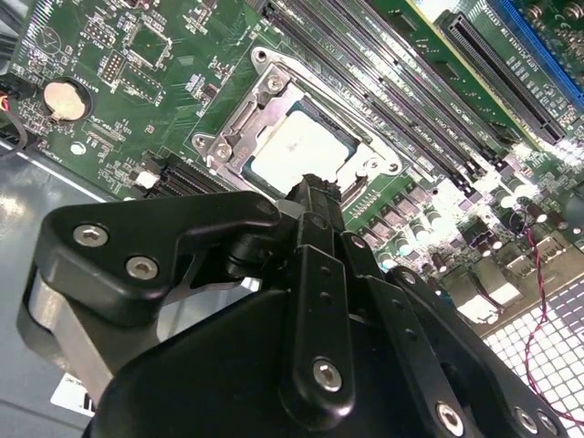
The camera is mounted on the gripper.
Depth order question: does the spot at x=237, y=201 come after the silvery cpu cover at x=240, y=129 going away from the camera? No.
Depth order question: does the spot at x=247, y=215 come after the spot at x=475, y=67 going away from the camera? No.
Depth order question: does the spot at x=33, y=208 come after the spot at x=343, y=349 going away from the camera? Yes.
Compute the depth of the spot at x=301, y=86 in camera coordinates. Reply in plain English. It's roughly 0.181 m from the lens.
depth of the spot at x=56, y=108
Reply in plain English. Approximately 0.183 m.
Checking: how far is the silvery cpu cover at x=240, y=129 from the spot at x=343, y=349? Reply in plain English. About 0.144 m.
